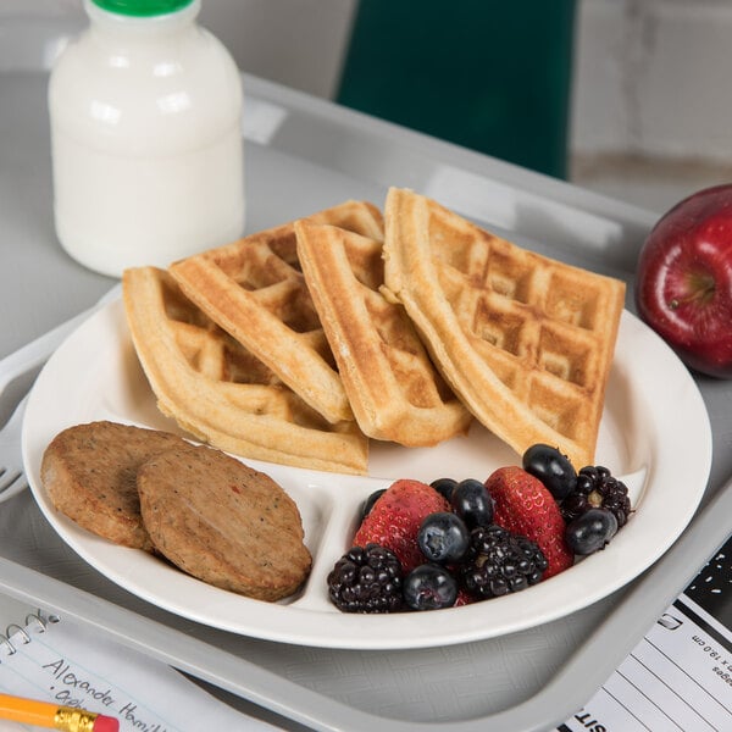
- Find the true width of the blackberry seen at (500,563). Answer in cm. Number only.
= 2.4
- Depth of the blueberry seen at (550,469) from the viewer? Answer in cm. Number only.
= 67.8
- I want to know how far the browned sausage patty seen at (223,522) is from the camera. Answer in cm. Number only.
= 64.5
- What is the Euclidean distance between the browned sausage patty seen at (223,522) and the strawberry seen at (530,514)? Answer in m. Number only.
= 0.106
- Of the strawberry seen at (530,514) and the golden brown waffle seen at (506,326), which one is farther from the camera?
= golden brown waffle
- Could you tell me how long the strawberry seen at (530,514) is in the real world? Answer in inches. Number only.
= 1.7
